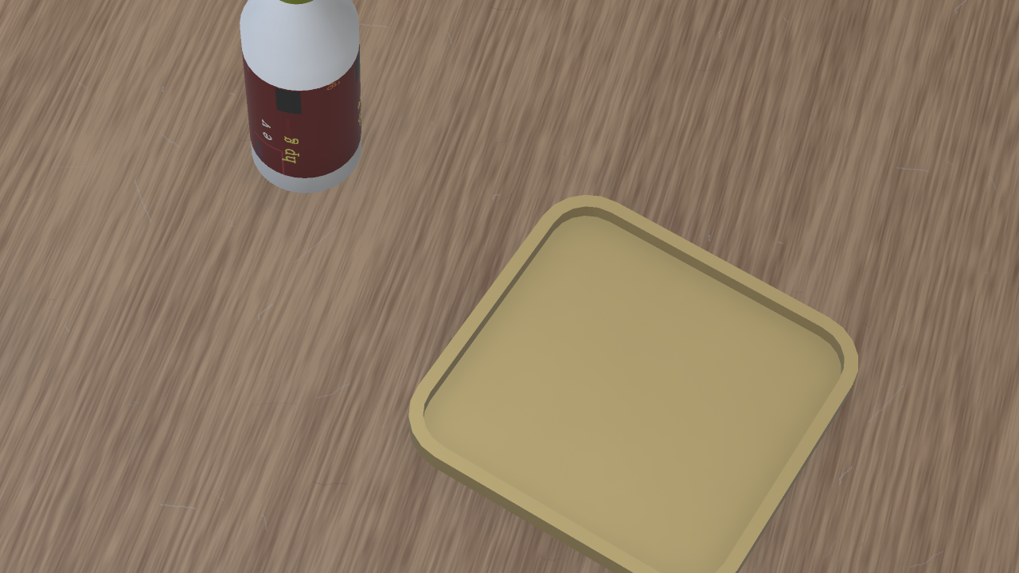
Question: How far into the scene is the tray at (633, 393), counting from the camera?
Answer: 1194 millimetres

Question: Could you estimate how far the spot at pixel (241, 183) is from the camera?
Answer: 1250 millimetres

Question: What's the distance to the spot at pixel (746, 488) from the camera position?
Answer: 1170 millimetres

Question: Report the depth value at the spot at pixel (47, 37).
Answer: 1293 millimetres

